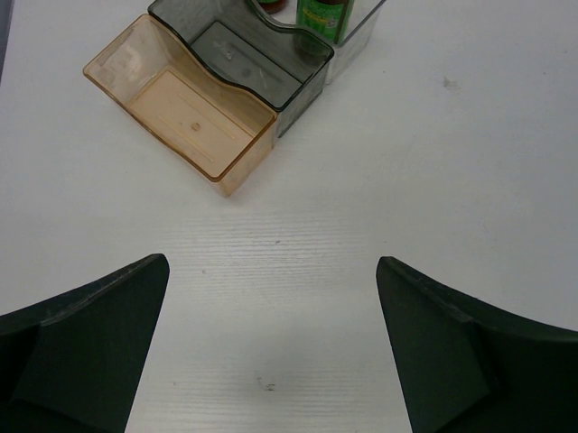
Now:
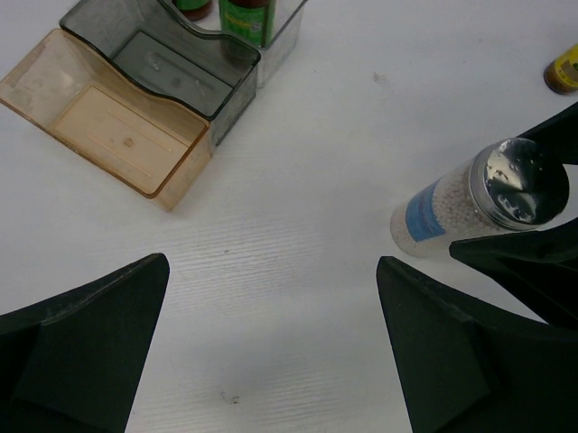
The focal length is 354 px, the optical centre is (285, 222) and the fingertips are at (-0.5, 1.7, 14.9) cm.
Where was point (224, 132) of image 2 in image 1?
[288, 125]
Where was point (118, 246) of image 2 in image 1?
[177, 225]
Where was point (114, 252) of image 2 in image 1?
[172, 230]
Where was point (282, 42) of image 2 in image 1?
[355, 40]
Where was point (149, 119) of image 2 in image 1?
[217, 106]
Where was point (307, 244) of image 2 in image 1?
[357, 244]
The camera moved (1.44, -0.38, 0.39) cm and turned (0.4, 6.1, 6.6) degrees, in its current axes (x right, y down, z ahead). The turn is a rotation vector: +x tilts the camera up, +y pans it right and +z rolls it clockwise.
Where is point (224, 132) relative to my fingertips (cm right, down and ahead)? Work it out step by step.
Same point in image 1: (288, 125)
Lens distortion: small
Corrected for the turn = (288, 125) rotated by (-0.4, -6.1, -6.6) degrees = (239, 130)
Shift in x = 239 - 224 = 15 px
Pixels from centre = 239 - 285 = -46 px
Depth = (focal length · move right - pixels from centre · move ahead) / shift = (354 · 1.44 - (-46) · 0.39) / 15 = (509.76 - (-17.94)) / 15 = 527.7 / 15 = 35.2 cm
Right of the camera = (x - centre x) · depth / focal length = (224 - 285) · 35.2 / 354 = -6.1 cm
Down from the camera = (y - centre y) · depth / focal length = (132 - 222) · 35.2 / 354 = -8.9 cm
From the fingertips = (right, down, depth) - fingertips = (-6.1, -8.9, 35.2) - (-0.5, 1.7, 14.9) = (-5.6, -10.6, 20.3) cm
Would closing now pinch that exact spot? no
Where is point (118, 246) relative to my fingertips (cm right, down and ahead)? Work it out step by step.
Same point in image 1: (177, 225)
Lens distortion: small
Corrected for the turn = (177, 225) rotated by (-0.4, -6.1, -6.6) degrees = (136, 243)
Shift in x = 136 - 118 = 18 px
Pixels from centre = 136 - 285 = -149 px
Depth = (focal length · move right - pixels from centre · move ahead) / shift = (354 · 1.44 - (-149) · 0.39) / 18 = (509.76 - (-58.11)) / 18 = 567.87 / 18 = 31.5 cm
Right of the camera = (x - centre x) · depth / focal length = (118 - 285) · 31.5 / 354 = -14.9 cm
Down from the camera = (y - centre y) · depth / focal length = (246 - 222) · 31.5 / 354 = 2.1 cm
From the fingertips = (right, down, depth) - fingertips = (-14.9, 2.1, 31.5) - (-0.5, 1.7, 14.9) = (-14.4, 0.4, 16.6) cm
Would closing now pinch that exact spot? no
